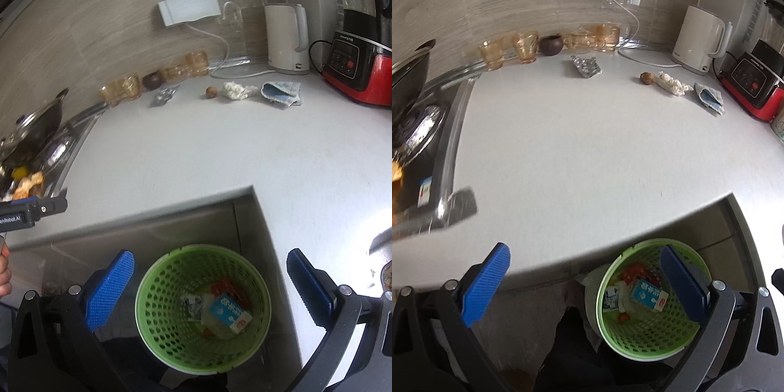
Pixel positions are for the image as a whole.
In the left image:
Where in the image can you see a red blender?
(358, 60)

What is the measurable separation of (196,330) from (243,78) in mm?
787

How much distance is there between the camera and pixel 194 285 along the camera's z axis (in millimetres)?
512

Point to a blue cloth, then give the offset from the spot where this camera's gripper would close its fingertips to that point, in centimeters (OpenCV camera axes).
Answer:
(282, 92), offset (17.3, -26.5, 19.7)

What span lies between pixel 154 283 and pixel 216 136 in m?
0.330

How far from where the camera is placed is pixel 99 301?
0.069 meters

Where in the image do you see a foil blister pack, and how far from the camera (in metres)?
(163, 94), 0.497 metres

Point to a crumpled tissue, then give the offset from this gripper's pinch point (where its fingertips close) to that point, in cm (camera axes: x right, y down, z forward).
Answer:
(237, 89), offset (7.7, -27.6, 23.1)

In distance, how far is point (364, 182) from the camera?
0.608ft

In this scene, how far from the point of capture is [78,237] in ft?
1.069

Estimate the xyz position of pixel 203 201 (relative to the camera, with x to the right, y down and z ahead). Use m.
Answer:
(0.009, 0.008, 0.253)

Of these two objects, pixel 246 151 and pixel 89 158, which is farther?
pixel 89 158

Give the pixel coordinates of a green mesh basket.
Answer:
(167,283)

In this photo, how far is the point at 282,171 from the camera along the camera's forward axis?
0.775 ft

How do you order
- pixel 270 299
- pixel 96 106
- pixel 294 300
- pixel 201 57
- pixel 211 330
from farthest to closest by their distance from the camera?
pixel 96 106, pixel 201 57, pixel 211 330, pixel 270 299, pixel 294 300

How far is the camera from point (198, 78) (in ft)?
1.814

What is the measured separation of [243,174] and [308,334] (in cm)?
21.6

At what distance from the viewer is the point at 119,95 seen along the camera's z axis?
600 mm

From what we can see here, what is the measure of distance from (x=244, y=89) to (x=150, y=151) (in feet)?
0.818

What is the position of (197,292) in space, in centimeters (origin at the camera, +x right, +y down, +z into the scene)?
(-0.1, 29.8, 52.5)

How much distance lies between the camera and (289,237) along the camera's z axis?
7.18 inches

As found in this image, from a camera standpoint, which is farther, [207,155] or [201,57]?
[201,57]

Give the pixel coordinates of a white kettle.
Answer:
(285, 39)
